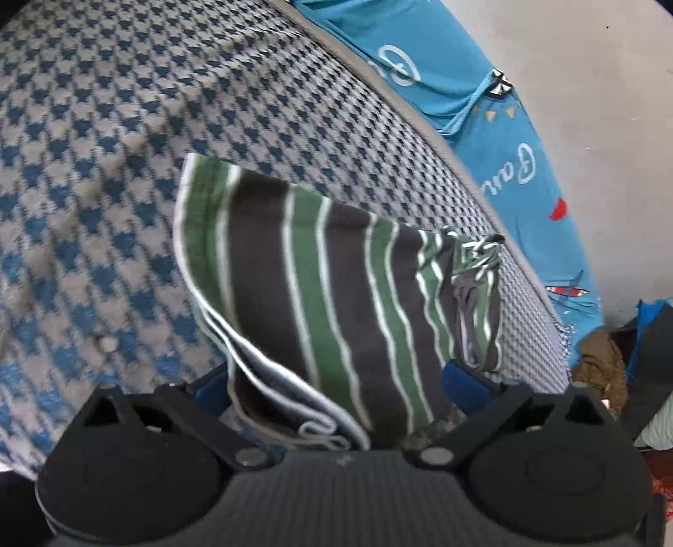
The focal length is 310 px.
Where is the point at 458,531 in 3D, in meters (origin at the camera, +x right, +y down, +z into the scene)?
(0.020, 0.041, 0.040)

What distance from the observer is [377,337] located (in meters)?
0.230

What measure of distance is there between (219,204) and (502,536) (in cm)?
18.2

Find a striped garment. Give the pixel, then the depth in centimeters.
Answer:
[328,295], 21.1 centimeters

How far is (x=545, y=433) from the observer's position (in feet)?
0.201

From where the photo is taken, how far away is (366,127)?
324 mm

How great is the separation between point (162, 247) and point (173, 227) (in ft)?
0.040

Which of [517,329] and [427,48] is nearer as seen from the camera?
[427,48]

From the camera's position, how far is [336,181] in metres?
0.262

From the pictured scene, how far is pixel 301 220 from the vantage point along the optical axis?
20.8 cm

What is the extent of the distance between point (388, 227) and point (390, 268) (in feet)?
0.115

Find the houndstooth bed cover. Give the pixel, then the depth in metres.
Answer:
(105, 147), 0.124 metres

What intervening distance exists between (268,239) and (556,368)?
0.820 meters

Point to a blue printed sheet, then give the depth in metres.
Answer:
[505,139], 0.456 metres

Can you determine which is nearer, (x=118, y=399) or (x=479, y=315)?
(x=118, y=399)

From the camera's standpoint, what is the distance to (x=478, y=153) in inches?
18.79

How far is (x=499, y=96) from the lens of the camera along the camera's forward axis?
0.401m

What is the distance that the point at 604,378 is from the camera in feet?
2.229

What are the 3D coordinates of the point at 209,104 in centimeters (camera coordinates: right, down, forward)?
(-9.7, -13.6, 18.4)

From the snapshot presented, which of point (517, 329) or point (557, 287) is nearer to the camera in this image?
point (517, 329)
